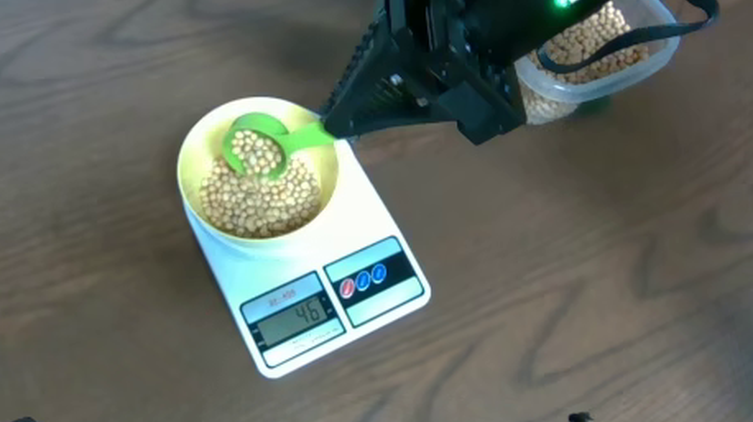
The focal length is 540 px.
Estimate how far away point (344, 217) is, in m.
0.442
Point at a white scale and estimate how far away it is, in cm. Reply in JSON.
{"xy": [313, 294], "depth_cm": 42.1}
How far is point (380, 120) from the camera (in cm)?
29.6
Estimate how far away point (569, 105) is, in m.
0.483
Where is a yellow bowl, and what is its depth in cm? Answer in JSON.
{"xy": [199, 151], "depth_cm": 40.6}
